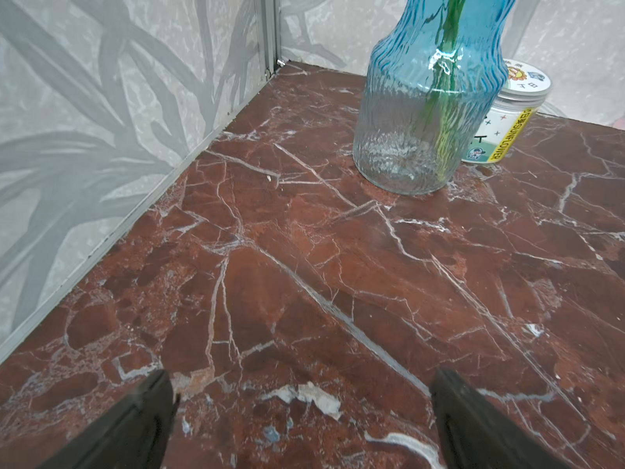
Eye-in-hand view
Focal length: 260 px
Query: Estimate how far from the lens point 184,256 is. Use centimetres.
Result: The distance from the camera to point 184,256 is 24 centimetres.
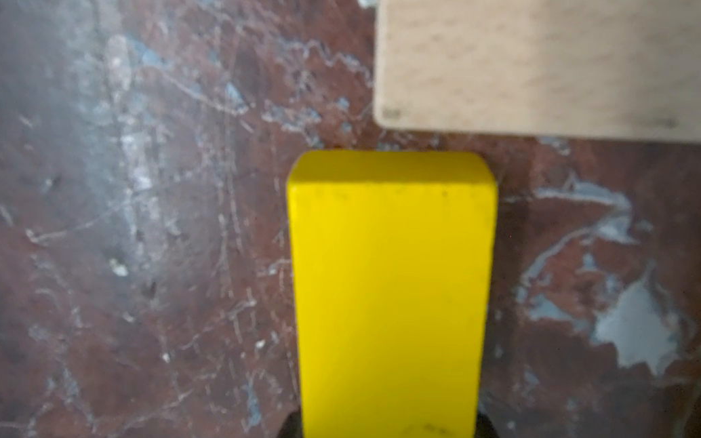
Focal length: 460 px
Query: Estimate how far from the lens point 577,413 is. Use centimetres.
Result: The distance from the camera to point 577,413 is 10 centimetres.
